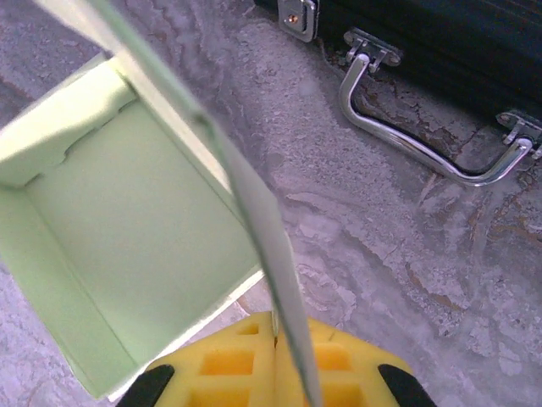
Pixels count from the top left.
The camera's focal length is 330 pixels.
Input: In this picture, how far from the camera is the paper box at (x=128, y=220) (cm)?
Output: 20.8 cm
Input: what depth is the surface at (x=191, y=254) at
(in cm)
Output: 20.3 cm
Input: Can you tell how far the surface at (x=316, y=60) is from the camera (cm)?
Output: 22.0 cm
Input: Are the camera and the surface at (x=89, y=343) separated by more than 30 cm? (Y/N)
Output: N
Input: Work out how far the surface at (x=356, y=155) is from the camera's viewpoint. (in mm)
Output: 206 mm
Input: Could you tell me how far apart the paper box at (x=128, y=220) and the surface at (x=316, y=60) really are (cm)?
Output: 16.1 cm
